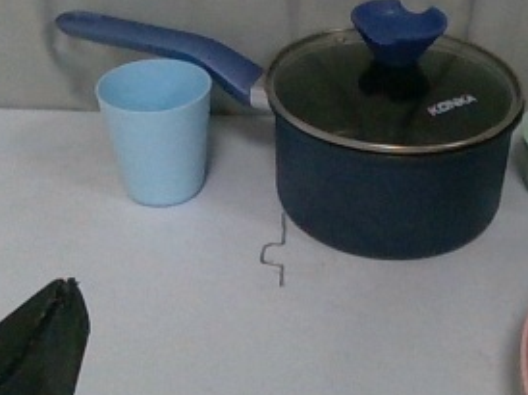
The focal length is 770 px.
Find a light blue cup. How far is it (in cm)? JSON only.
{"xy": [157, 166], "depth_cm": 52.0}
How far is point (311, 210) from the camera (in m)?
0.506
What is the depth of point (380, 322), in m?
0.451
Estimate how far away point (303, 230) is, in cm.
52.5
